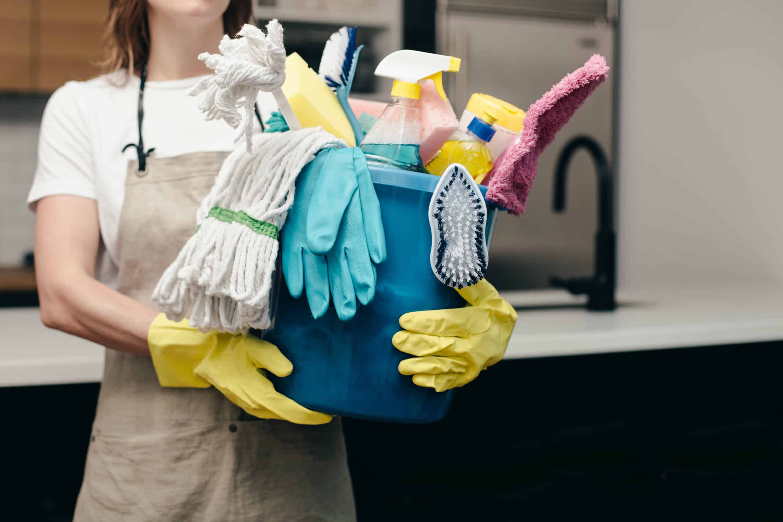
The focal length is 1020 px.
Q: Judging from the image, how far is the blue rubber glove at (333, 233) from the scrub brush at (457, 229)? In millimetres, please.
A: Approx. 142 mm.
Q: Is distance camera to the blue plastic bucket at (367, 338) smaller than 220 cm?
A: Yes.
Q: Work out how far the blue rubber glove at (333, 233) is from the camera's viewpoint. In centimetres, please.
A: Approx. 115.4 cm.
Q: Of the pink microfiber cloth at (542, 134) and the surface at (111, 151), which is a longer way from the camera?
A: The surface at (111, 151).
